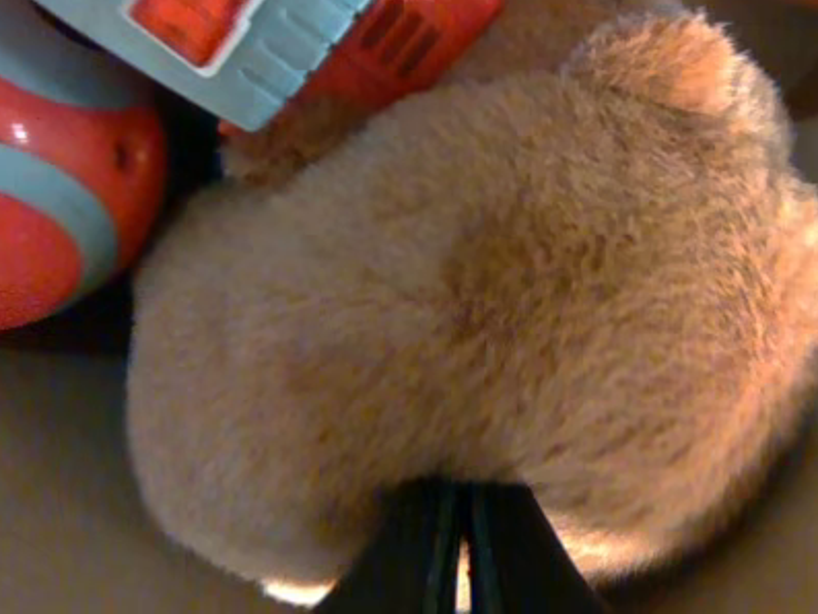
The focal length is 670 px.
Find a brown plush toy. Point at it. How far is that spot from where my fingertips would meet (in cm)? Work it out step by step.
Where the fingertips would meet: pixel (449, 480), depth ≈ 9.5 cm
Brown plush toy: pixel (499, 293), depth ≈ 7.7 cm
Ahead = object depth - fingertip depth = 7.7 - 9.5 = -1.8 cm
Right of the fingertips ≈ 0.6 cm
Down from the fingertips ≈ -2.8 cm
Distance = sqrt(ahead^2 + right^2 + down^2) = sqrt((-1.8)^2 + 0.6^2 + (-2.8)^2) = 3.4 cm
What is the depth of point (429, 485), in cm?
7.8
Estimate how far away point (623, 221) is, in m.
0.078
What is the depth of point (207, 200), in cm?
9.7
